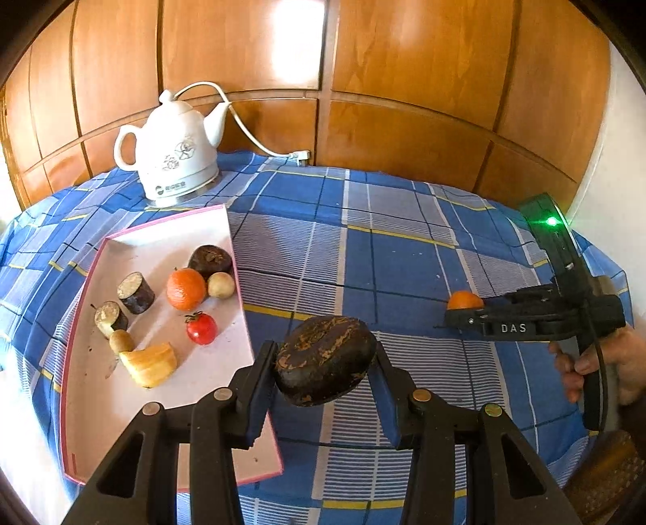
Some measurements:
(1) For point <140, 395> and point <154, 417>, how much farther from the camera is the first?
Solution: Approximately 9.2 cm.
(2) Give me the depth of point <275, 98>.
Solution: Approximately 39.9 cm.
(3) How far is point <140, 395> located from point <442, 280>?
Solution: Approximately 34.1 cm.
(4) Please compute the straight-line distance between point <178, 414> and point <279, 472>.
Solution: Approximately 8.0 cm.
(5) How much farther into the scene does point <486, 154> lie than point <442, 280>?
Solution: Approximately 14.2 cm.
